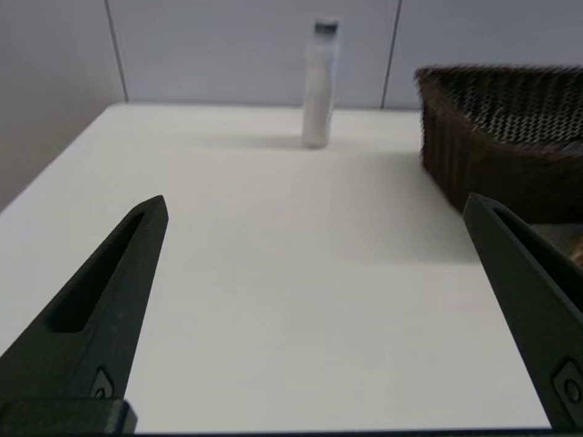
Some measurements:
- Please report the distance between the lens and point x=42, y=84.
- 600 mm
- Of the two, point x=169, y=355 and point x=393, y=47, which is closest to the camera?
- Point x=169, y=355
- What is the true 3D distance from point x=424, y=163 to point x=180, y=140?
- 312 mm
